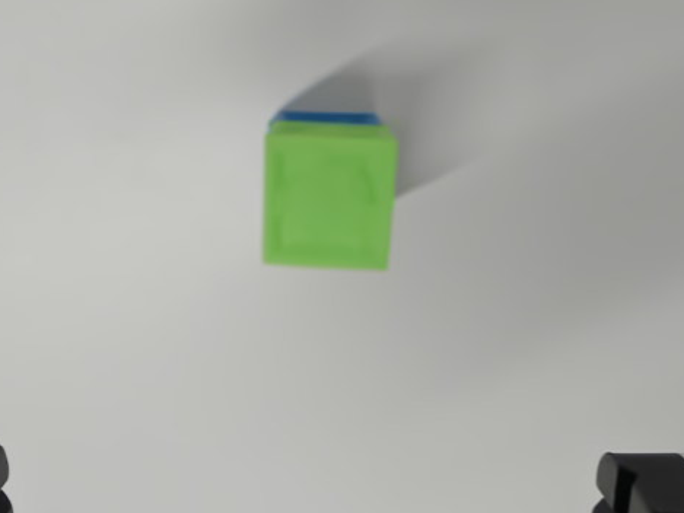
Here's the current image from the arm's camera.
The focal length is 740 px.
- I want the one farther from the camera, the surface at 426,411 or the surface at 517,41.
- The surface at 426,411
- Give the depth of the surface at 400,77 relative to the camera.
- Approximately 15.5 inches
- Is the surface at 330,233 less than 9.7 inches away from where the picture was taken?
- Nope
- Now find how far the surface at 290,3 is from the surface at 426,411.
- Approximately 9.7 inches
